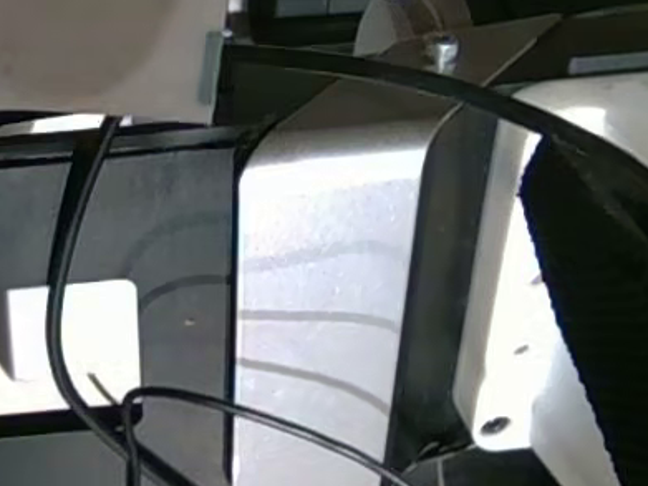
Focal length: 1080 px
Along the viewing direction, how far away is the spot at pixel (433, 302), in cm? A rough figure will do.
36
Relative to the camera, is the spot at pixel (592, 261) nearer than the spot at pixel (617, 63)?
yes
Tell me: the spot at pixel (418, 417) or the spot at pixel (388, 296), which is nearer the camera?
spot at pixel (388, 296)
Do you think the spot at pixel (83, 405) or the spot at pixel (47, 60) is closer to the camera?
spot at pixel (47, 60)
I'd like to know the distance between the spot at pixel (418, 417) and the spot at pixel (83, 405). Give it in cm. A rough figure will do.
12
